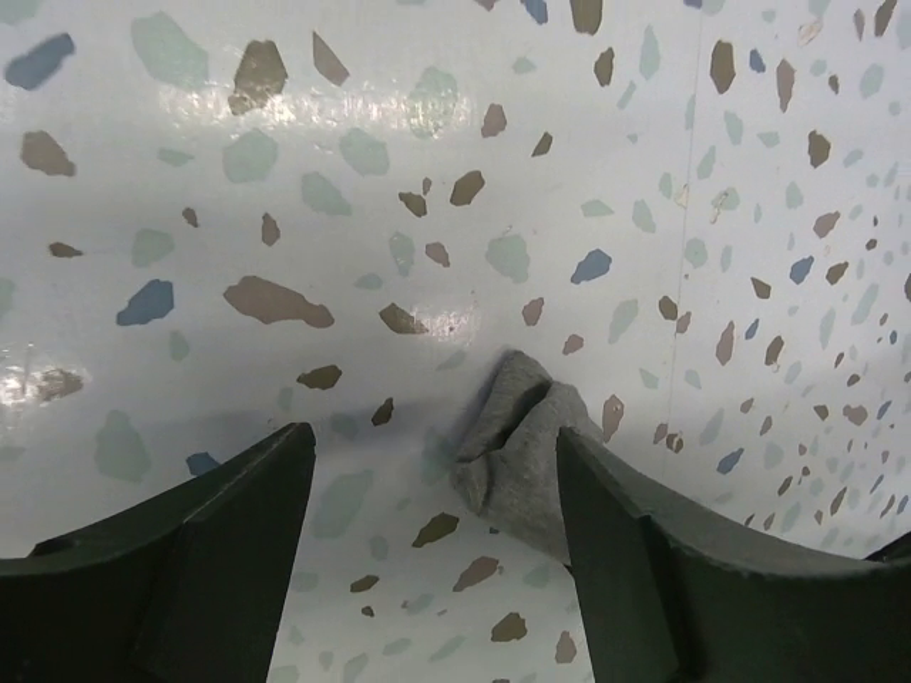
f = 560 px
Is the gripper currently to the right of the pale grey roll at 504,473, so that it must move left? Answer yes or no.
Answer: no
